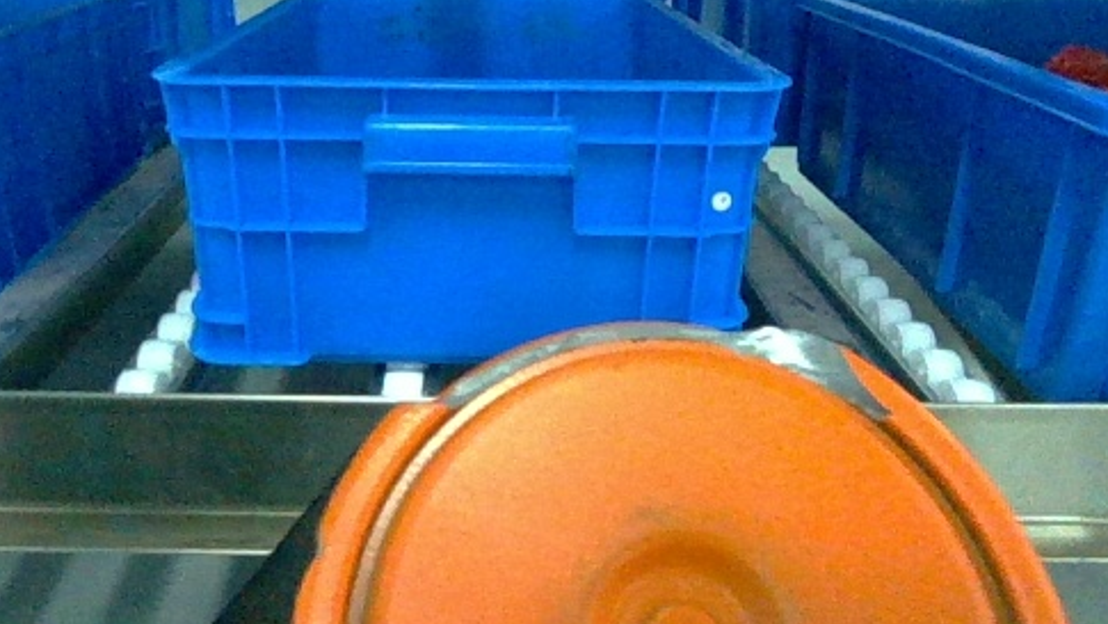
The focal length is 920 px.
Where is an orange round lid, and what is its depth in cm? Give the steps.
Pixel: (659, 554)
Edge pixels: (320, 556), (1036, 556)
Apparent span = 1036 - 320 = 716 px
Actual span ≈ 5.3 cm
Distance from the camera = focal length · actual span / apparent span = 920 · 5.3 / 716 = 6.8 cm
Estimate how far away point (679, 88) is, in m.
0.442
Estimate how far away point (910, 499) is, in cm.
7.0
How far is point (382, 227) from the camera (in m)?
0.476
